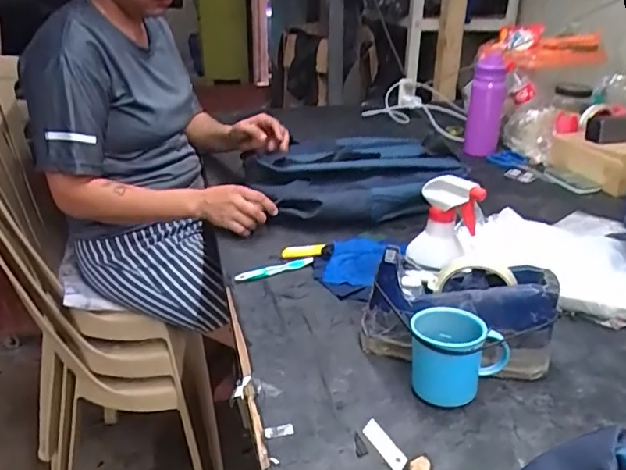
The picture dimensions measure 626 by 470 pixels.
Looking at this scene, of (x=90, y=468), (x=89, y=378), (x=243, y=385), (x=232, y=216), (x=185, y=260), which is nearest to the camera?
(x=243, y=385)

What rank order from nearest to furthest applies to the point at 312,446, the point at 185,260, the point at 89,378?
the point at 312,446 < the point at 185,260 < the point at 89,378

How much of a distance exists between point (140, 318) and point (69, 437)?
16.99 inches

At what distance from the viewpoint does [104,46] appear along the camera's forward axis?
96.8cm

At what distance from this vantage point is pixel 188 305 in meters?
1.014

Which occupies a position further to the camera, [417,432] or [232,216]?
[232,216]

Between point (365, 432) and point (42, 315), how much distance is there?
0.818 meters

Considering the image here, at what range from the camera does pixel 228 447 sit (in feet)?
4.806

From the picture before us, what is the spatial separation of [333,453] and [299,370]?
11.0cm

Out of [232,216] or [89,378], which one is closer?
[232,216]

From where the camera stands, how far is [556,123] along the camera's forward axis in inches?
48.71

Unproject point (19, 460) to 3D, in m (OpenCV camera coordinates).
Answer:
(-0.817, 0.626, 1.497)

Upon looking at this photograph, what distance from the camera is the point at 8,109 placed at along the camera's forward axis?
1.136 metres

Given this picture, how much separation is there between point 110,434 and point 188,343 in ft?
2.330

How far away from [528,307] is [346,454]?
9.45 inches

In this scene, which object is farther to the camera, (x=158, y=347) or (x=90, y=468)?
(x=90, y=468)

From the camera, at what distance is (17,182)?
3.841ft

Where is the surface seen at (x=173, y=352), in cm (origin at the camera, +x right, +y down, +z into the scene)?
(-28.1, 23.7, 108.5)

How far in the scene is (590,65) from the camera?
1405mm

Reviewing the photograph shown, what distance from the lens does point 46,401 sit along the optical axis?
1214mm

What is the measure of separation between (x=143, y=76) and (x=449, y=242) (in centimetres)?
72.2

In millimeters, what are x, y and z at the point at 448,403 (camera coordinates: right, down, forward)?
(140, 174, 556)

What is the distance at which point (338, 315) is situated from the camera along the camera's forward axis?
70.6cm
